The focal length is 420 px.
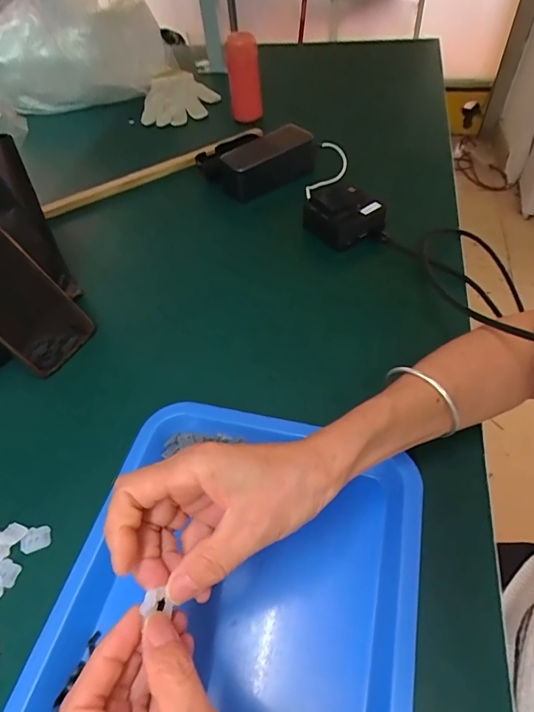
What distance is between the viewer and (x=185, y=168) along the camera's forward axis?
2.039ft

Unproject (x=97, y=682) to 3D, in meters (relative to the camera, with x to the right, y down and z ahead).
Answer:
(-0.077, 0.148, 0.192)

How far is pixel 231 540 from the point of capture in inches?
8.69

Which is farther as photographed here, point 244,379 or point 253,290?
point 244,379

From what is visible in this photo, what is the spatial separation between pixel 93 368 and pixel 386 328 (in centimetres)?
50.7

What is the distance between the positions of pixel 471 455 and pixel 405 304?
0.242 meters

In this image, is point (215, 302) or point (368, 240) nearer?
point (368, 240)

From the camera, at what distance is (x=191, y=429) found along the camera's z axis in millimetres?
360

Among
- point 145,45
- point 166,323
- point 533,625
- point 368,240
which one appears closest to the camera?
point 533,625

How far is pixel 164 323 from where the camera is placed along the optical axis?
2.347 feet

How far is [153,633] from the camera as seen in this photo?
0.209 metres

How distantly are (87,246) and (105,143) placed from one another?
0.715ft

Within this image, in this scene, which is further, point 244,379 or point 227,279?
point 244,379

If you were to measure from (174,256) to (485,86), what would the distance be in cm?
176.4

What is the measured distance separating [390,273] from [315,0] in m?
1.808

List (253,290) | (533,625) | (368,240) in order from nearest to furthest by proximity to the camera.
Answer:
(533,625) < (368,240) < (253,290)

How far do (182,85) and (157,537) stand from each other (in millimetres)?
849

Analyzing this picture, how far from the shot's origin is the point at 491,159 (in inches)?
68.06

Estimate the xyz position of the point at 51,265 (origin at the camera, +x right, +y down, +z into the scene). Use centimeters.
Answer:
(-22.9, -9.7, 45.2)

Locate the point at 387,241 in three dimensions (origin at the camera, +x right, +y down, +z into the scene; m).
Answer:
(0.139, -0.131, 0.486)

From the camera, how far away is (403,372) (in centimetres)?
31.2

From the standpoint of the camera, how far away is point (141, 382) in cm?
77.5

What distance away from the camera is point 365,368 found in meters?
0.651
